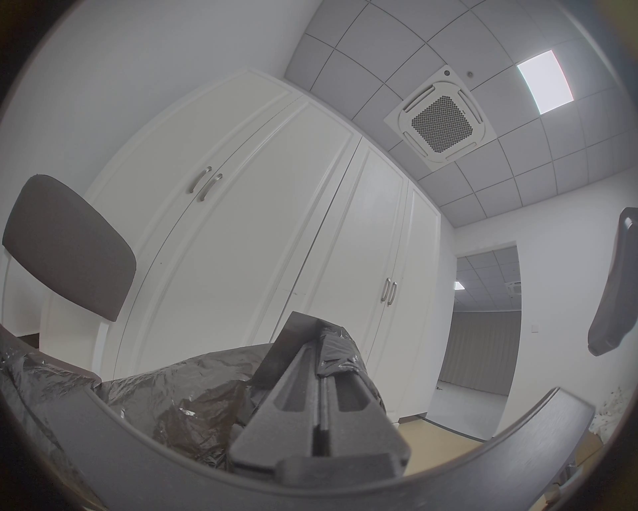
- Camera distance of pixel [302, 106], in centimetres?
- 68.3 centimetres
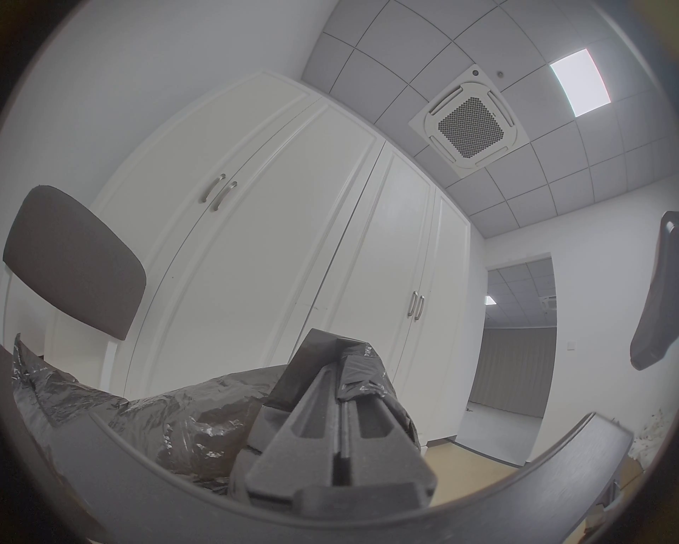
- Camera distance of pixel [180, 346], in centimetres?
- 35.2 centimetres
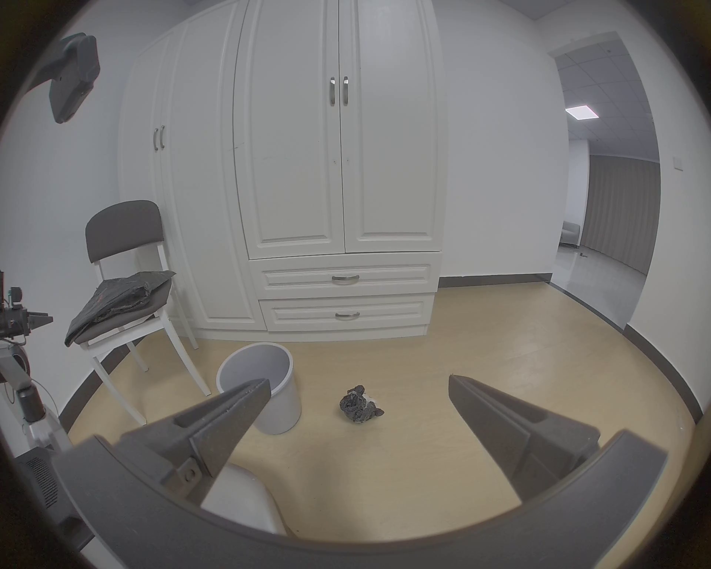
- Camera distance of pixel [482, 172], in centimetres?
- 108.2 centimetres
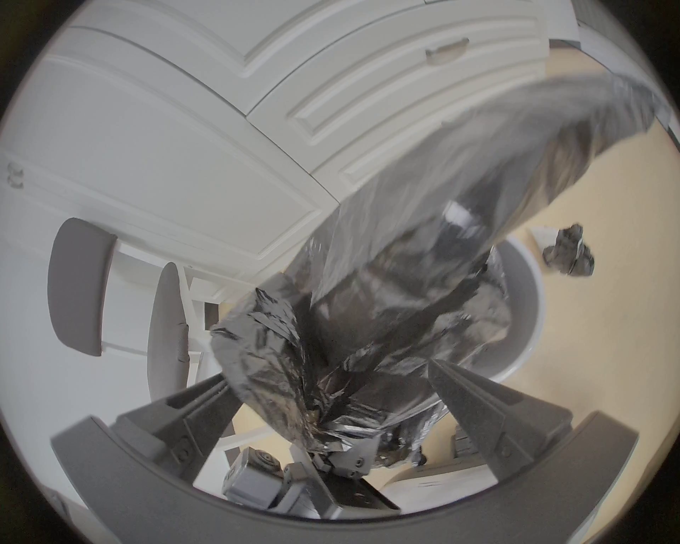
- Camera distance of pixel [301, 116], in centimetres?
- 27.3 centimetres
